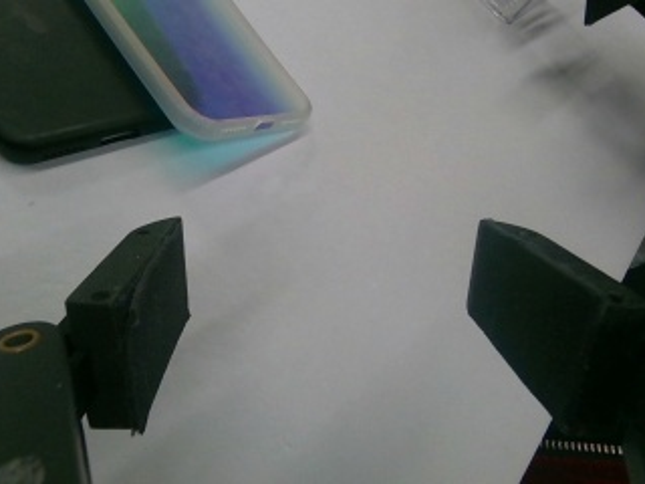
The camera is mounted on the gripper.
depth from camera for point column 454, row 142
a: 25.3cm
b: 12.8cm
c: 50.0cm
a
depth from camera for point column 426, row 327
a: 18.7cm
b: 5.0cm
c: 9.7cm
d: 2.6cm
a
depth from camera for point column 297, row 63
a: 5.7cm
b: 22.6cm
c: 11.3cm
b
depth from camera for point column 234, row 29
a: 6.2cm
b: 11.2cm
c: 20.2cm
c
